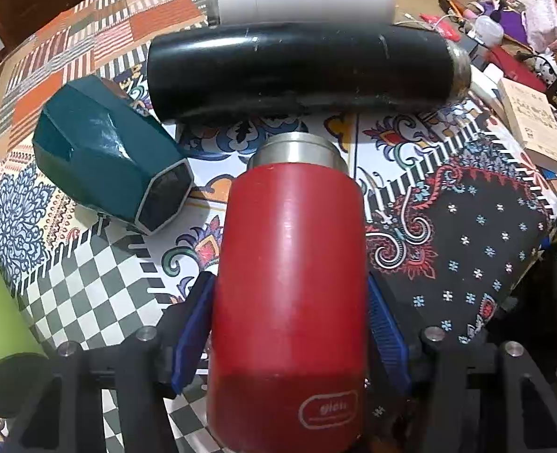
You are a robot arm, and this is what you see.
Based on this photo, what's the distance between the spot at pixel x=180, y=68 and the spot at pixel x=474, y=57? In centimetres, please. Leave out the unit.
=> 58.7
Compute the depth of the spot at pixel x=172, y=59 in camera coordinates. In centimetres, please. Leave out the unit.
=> 13.1
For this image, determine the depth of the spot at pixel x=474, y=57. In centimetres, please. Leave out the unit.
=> 40.9
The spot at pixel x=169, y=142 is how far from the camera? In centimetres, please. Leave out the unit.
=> 13.2
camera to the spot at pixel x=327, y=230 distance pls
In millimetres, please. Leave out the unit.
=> 93
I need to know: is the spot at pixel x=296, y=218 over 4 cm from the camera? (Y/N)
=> Y.
